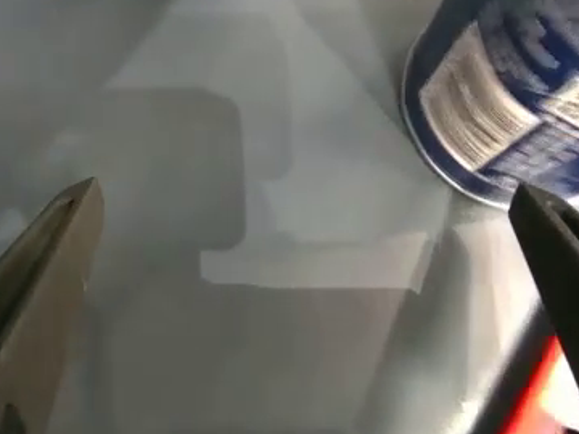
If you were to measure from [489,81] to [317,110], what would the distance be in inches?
2.10

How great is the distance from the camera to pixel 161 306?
0.462ft

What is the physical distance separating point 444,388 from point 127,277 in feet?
0.293

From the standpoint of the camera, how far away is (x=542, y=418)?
0.140m

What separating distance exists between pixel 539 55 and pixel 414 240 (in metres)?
0.060

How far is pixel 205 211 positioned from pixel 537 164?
8.6 cm

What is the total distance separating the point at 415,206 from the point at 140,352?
85 millimetres

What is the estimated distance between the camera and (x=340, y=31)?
0.163 m

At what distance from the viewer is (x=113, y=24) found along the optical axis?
16.1 centimetres

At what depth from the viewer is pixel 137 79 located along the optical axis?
157 millimetres

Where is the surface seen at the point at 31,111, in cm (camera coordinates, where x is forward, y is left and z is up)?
(15.3, 7.6, 3.1)

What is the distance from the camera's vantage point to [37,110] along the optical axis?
153 millimetres

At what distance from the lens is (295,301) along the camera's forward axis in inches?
5.61

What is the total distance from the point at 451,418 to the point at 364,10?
0.397 ft

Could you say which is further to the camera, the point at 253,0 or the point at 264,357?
the point at 253,0

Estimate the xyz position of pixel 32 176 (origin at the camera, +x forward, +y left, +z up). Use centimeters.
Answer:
(14.8, 7.4, 1.2)

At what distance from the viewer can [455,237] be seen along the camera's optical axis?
0.485 feet

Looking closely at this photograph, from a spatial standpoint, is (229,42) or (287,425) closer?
(287,425)

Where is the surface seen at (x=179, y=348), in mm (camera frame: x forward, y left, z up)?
(138, 29, -35)

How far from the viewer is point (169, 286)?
14.2 cm
